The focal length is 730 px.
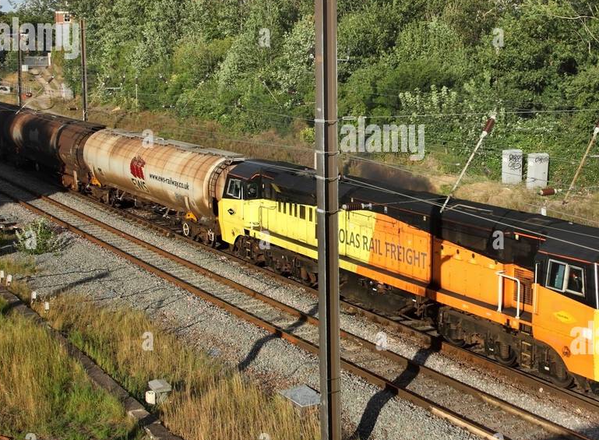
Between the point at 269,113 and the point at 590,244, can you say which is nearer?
the point at 590,244

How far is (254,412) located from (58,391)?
3.76 m

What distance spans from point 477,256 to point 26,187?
27963mm

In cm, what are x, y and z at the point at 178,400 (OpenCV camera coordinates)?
(-212, 320, 1356)

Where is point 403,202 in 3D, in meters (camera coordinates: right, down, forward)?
(2.37, -0.39, 16.55)

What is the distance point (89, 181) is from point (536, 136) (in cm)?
2022

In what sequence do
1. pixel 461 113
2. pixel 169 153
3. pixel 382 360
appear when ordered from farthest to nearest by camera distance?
pixel 461 113
pixel 169 153
pixel 382 360

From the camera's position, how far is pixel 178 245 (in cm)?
2583

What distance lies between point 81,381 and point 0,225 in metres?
16.2

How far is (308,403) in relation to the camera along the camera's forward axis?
1336 cm

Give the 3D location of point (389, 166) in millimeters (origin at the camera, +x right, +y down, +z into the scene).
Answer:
(4268, -2558, 34460)

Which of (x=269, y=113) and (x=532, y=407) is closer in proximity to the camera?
(x=532, y=407)

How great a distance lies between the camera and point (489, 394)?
1358 centimetres

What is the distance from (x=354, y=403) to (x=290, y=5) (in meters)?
41.7

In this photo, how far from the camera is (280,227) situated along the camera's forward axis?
20.6 m

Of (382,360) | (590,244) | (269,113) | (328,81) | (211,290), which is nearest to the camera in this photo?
(328,81)

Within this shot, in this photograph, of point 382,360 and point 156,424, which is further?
point 382,360

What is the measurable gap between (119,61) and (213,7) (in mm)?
10051

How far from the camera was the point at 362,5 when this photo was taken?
153 ft

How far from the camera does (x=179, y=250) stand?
25.2 meters

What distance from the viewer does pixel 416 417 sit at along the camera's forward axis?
42.6 ft

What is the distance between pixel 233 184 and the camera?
22.6 m

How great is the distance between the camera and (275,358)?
52.3 ft
